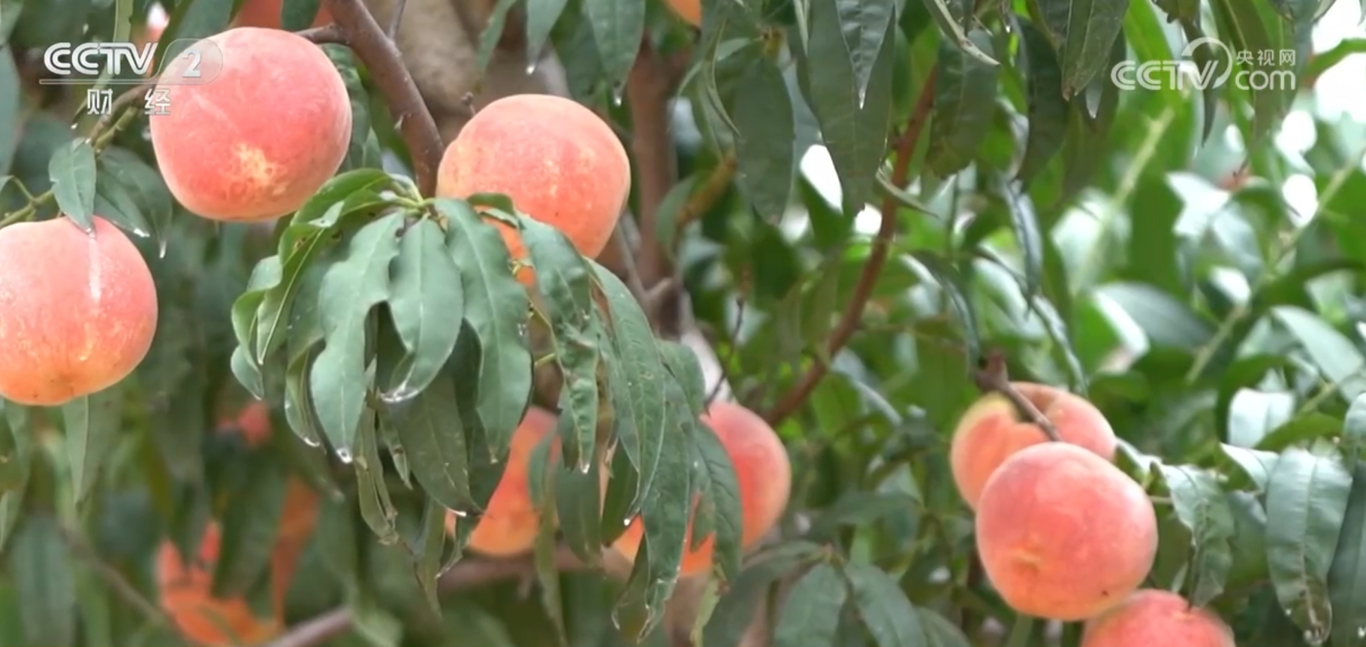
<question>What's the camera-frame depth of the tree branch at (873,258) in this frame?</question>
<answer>Maybe 1065 mm.</answer>
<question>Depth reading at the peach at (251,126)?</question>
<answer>829 mm, roughly.</answer>
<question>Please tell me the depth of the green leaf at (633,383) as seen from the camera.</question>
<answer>Somewhere near 789 mm.</answer>
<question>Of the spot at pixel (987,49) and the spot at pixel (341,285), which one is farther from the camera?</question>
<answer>The more distant is the spot at pixel (987,49).</answer>
